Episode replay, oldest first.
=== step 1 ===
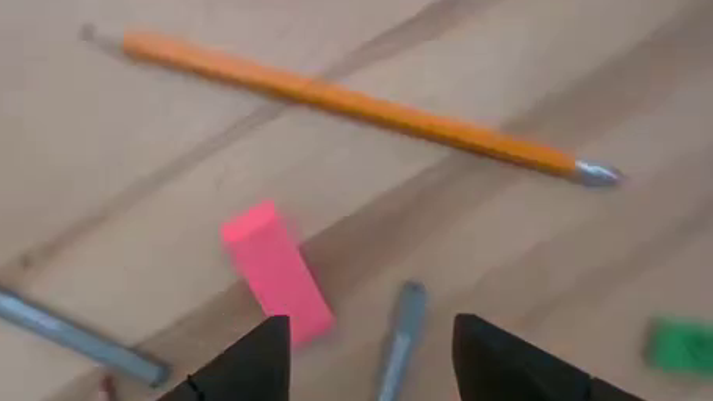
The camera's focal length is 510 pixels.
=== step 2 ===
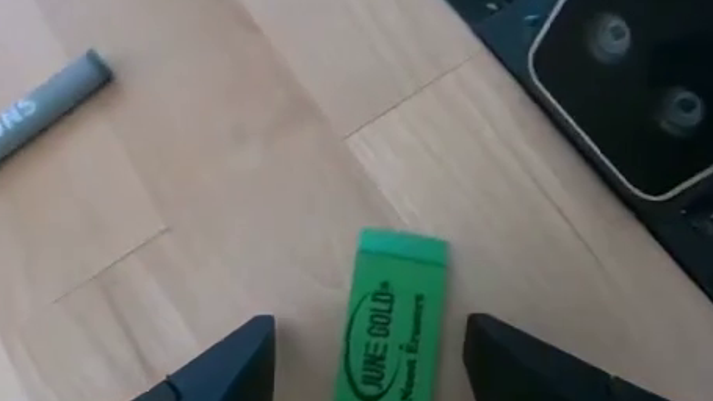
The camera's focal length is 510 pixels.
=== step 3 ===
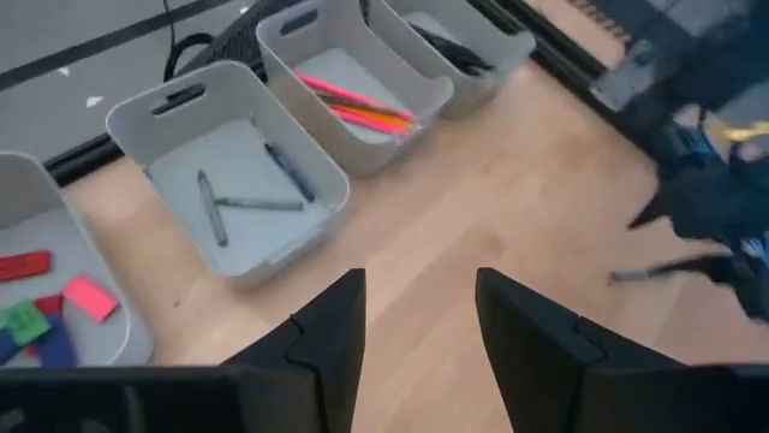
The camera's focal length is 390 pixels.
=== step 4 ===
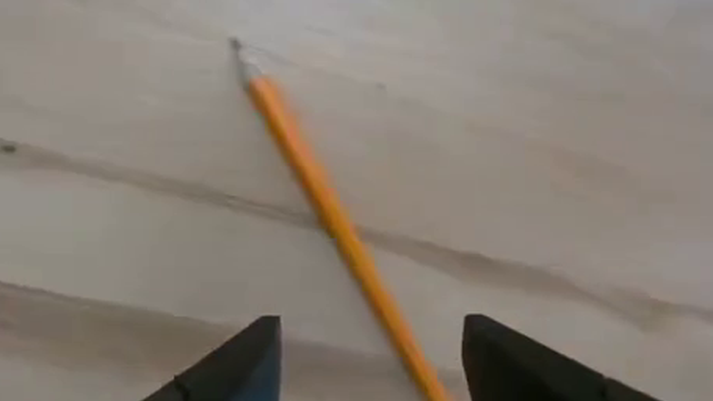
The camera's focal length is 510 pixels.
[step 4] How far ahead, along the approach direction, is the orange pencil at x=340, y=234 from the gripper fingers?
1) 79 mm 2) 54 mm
1
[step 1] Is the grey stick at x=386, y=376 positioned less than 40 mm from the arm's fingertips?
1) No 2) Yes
1
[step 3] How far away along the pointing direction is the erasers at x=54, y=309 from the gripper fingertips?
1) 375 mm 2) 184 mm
2
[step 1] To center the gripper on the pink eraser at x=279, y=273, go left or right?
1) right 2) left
2
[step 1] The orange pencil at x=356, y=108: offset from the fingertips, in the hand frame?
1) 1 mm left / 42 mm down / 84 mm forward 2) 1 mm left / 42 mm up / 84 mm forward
2
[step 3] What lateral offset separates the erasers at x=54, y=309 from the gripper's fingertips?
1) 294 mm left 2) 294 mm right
1
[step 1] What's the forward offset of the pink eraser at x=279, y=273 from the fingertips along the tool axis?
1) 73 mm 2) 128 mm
1
